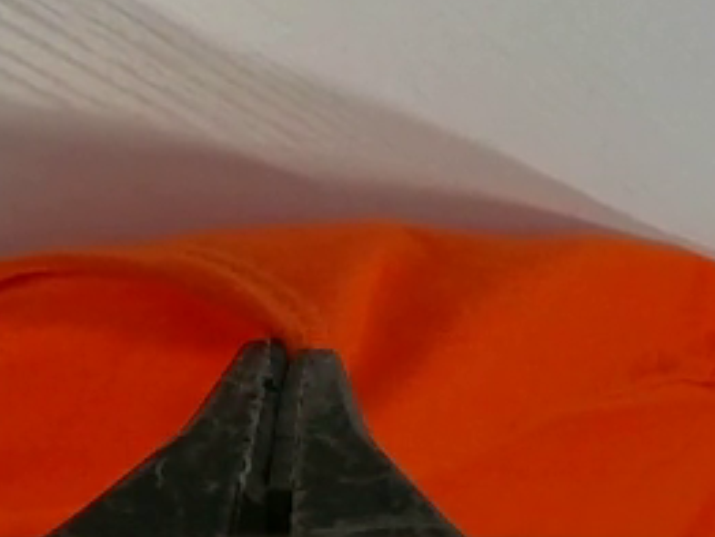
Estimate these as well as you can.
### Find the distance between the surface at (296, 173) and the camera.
around 0.246 m

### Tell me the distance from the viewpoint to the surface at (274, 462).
around 0.102 m

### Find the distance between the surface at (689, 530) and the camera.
around 0.439 m

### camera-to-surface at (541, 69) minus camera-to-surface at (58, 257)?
around 0.084 m

